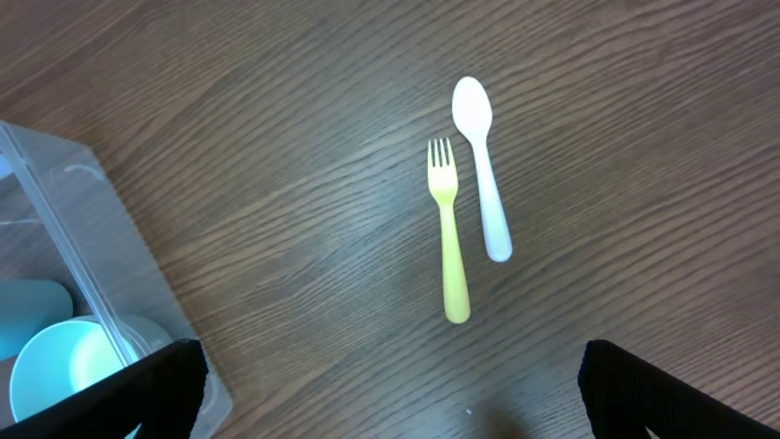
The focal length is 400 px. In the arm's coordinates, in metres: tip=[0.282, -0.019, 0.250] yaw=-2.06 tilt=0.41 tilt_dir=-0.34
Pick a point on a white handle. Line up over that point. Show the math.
White handle: at (494, 220)
Where the gripper would land: (406, 250)
Error right in the image: about 0.075 m
Error up in the image: about 0.029 m
Image right, in the arm's axes = (cos(yaw), sin(yaw)) = (cos(-2.06), sin(-2.06)) = (-0.470, -0.883)
Image up, in the arm's axes = (-sin(yaw), cos(yaw)) = (0.883, -0.470)
Move = error right * image right + error up * image up = 0.075 * (-0.470, -0.883) + 0.029 * (0.883, -0.470) = (-0.010, -0.080) m
Goal = tip + move = (0.282, -0.019) + (-0.010, -0.080) = (0.272, -0.099) m
Distance to move = sqrt((-0.010)^2 + (-0.080)^2) = 0.081 m
Lined up before the move (within 0.02 m)? 0.081 >= 0.02, so no
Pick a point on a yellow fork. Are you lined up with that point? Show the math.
Yellow fork: at (443, 174)
Where the gripper would land: (406, 250)
Error right in the image: about 0.031 m
Error up in the image: about 0.067 m
Image right, in the arm's axes = (cos(yaw), sin(yaw)) = (cos(-2.06), sin(-2.06)) = (-0.470, -0.883)
Image up, in the arm's axes = (-sin(yaw), cos(yaw)) = (0.883, -0.470)
Move = error right * image right + error up * image up = 0.031 * (-0.470, -0.883) + 0.067 * (0.883, -0.470) = (0.045, -0.059) m
Goal = tip + move = (0.282, -0.019) + (0.045, -0.059) = (0.327, -0.078) m
Distance to move = sqrt(0.045^2 + (-0.059)^2) = 0.074 m
Lined up (within 0.02 m)? 0.074 >= 0.02, so no
